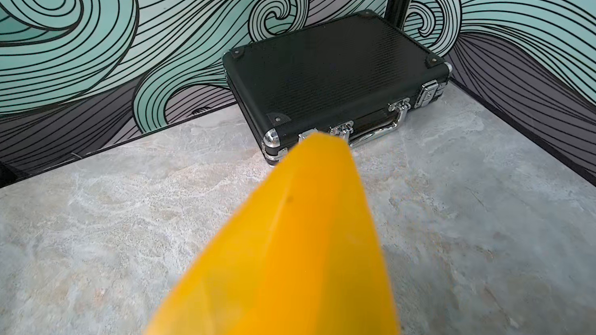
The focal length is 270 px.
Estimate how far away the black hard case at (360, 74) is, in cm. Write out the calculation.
Physical span ≈ 30.2 cm
Opposite edges: (241, 109), (434, 53)
Apparent span = √((434 - 241)² + (109 - 53)²) = 201 px
Distance = focal length · physical span / apparent span = 270 · 30.2 / 201 = 40.6 cm
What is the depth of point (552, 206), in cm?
32.6
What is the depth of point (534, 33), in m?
0.37
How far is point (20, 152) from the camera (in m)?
0.41
